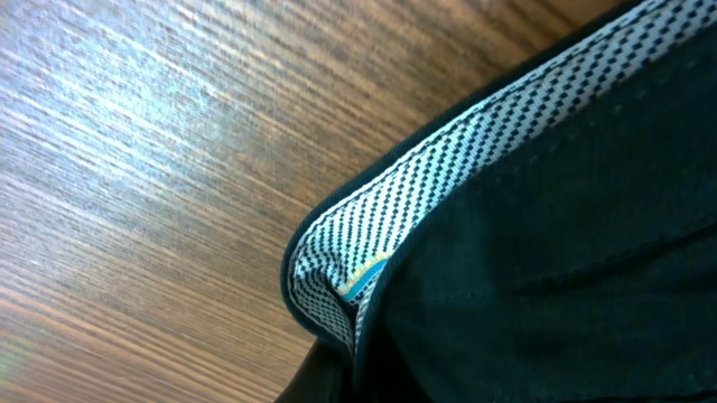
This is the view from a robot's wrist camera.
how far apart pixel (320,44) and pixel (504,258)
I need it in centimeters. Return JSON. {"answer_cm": 5.6}
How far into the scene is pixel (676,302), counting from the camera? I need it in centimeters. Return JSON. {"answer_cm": 7.9}
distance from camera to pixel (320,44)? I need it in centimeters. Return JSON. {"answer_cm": 6.2}
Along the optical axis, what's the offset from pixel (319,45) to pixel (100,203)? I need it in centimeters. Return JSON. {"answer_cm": 2.7}
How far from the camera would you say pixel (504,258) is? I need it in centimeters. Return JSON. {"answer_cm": 7.7}
